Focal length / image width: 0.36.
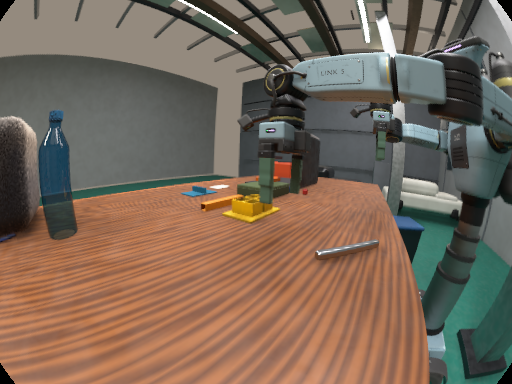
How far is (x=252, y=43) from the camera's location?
14.329ft

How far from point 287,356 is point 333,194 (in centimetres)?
88.6

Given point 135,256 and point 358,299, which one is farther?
point 135,256

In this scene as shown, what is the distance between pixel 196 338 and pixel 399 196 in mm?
3688

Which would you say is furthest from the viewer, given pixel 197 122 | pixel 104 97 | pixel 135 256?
pixel 197 122

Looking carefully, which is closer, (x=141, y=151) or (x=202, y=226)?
(x=202, y=226)

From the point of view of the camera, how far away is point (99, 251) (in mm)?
242

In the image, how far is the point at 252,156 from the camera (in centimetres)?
802.8

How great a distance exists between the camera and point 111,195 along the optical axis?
25.80 inches

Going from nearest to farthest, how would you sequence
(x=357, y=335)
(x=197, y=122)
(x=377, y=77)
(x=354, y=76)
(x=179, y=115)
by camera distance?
(x=357, y=335)
(x=377, y=77)
(x=354, y=76)
(x=179, y=115)
(x=197, y=122)

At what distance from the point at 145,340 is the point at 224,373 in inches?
3.19

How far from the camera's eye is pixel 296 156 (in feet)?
1.267

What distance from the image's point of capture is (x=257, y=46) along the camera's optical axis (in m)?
4.537

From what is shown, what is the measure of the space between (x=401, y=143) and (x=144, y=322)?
3.762 metres

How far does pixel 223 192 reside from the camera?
84.0 centimetres

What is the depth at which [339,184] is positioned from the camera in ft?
4.413

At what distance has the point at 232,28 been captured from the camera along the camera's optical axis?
357.8 cm

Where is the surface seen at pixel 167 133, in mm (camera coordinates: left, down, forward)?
(3819, -2525, 7117)

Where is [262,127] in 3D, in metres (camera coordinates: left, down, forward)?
(-0.011, -0.106, 0.294)

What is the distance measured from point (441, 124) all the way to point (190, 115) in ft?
33.448

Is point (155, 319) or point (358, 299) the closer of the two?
point (155, 319)

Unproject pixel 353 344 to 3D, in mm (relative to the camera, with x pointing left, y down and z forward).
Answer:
(-95, 148, 119)

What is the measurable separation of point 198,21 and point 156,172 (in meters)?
5.900
